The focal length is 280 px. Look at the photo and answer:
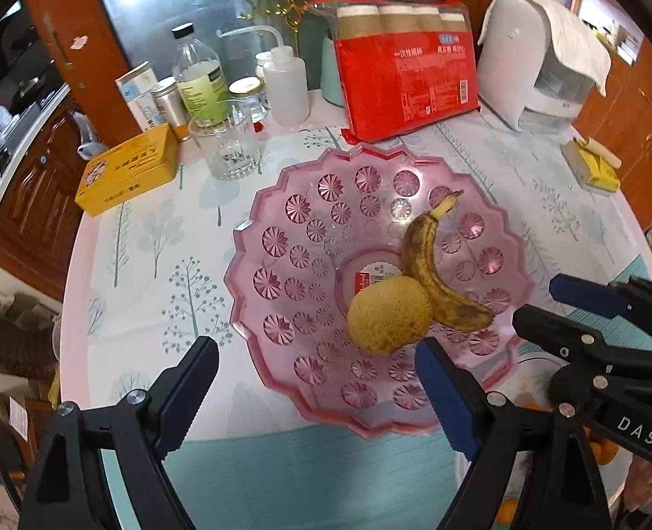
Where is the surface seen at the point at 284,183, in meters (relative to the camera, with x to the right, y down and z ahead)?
(-0.040, -0.081, 0.265)

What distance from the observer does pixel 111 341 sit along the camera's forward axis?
0.846ft

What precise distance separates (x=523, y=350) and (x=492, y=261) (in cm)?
11.7

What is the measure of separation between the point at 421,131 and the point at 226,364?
1.410 ft

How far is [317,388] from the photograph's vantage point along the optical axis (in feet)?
0.637

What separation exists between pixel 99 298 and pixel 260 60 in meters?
0.416

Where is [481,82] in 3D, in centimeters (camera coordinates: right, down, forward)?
(32.4, -37.3, 41.3)

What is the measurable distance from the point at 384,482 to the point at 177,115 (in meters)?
0.562

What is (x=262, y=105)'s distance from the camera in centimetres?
39.0

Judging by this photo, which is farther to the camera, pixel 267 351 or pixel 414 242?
pixel 414 242

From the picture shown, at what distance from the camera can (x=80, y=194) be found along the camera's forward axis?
1.002 ft

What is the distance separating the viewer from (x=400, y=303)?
210mm

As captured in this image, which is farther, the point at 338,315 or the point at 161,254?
the point at 161,254

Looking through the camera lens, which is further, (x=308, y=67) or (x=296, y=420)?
(x=308, y=67)

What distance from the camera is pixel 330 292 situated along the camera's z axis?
0.919 ft

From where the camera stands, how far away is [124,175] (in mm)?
317

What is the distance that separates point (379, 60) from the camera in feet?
0.904

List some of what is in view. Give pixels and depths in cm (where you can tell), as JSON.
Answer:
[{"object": "spotted banana", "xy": [432, 271], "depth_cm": 25.2}, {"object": "drinking glass", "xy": [226, 145]}, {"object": "yellow pear", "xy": [387, 315], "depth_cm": 20.9}, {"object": "pink cut-glass fruit dish", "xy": [296, 240]}, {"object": "white appliance", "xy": [536, 59]}, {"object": "yellow box", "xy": [127, 169], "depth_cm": 31.7}]
